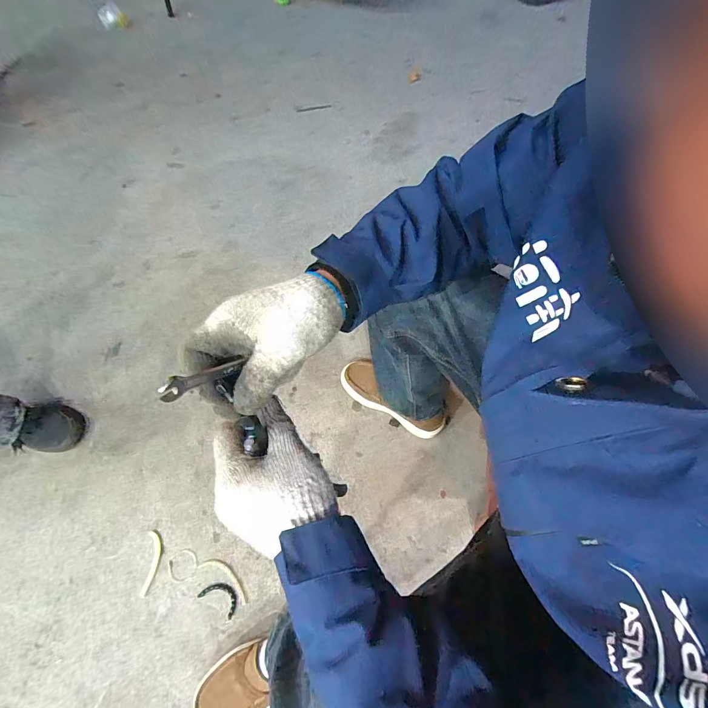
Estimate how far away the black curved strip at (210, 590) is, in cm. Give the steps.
Edge pixels: (201, 590), (234, 614)
Actual span ≈ 8.4 cm
Span in pixels = sqrt((234 - 201)^2 + (614 - 590)^2) = 41 px
Focal length ≈ 350 px
Distance = focal length * actual span / span in pixels = 350 * 8.4 / 41 = 71.7 cm
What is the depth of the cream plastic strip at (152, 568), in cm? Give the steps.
Edge pixels: (155, 529), (145, 597)
Actual span ≈ 14.5 cm
Span in pixels = sqrt((155 - 145)^2 + (597 - 529)^2) = 69 px
Distance = focal length * actual span / span in pixels = 350 * 14.5 / 69 = 73.6 cm
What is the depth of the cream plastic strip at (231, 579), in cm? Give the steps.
Edge pixels: (201, 563), (247, 603)
Actual span ≈ 12.7 cm
Span in pixels = sqrt((247 - 201)^2 + (603 - 563)^2) = 61 px
Distance = focal length * actual span / span in pixels = 350 * 12.7 / 61 = 72.9 cm
